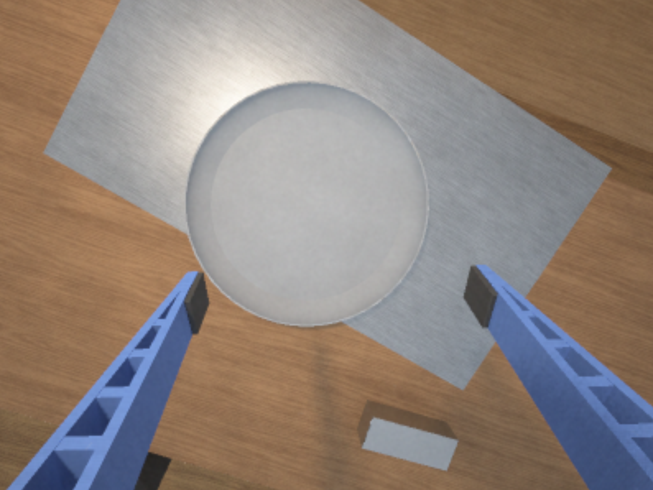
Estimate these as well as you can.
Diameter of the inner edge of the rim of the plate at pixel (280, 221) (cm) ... 25.4 centimeters
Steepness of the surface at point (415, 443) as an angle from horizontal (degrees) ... 0 degrees
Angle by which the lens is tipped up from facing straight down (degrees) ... 10 degrees
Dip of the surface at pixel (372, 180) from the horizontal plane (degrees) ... 0 degrees
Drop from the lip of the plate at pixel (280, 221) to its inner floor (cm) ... 2.6 centimeters
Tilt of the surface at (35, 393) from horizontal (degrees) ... 0 degrees
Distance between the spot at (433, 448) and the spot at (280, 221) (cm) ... 31.6 centimeters
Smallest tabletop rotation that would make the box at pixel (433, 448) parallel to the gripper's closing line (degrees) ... 19 degrees
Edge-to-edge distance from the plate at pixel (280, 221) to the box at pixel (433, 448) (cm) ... 12.0 centimeters
